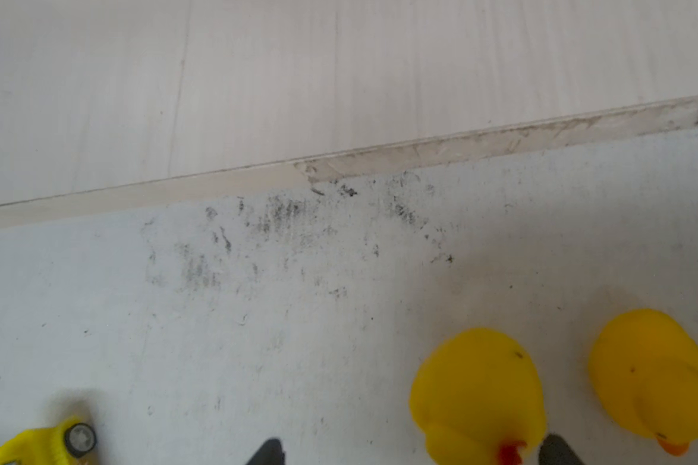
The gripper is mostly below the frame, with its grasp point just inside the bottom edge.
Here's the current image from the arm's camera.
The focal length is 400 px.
> Could you estimate how far the yellow duck seen at <650, 372> is from the fingertips of the gripper? Round it. Reply in plain English.
About 3 inches.
> Determine how far the end effector tips are from the yellow toy seen at <47, 461>. Round it. Reply in plain English.
Something like 7 inches.
